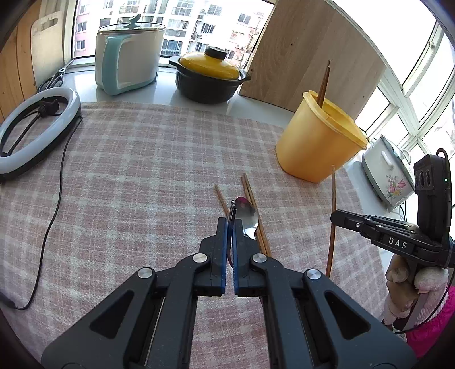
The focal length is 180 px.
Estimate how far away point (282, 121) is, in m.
0.457
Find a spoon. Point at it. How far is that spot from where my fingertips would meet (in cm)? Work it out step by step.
Where the fingertips would meet: pixel (228, 224), depth ≈ 13.1 cm
Spoon: pixel (247, 213), depth ≈ 22.4 cm
Forward = object depth − fingertip depth = 22.4 − 13.1 = 9.3 cm
Right of the fingertips ≈ 2.4 cm
Down from the fingertips ≈ 0.9 cm
Straight-line distance = √(forward² + right² + down²) = √(9.3² + 2.4² + 0.9²) = 9.6 cm
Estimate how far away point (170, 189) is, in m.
0.223
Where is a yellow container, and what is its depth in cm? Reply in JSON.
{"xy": [320, 138], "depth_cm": 24.2}
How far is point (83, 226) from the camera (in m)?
0.149
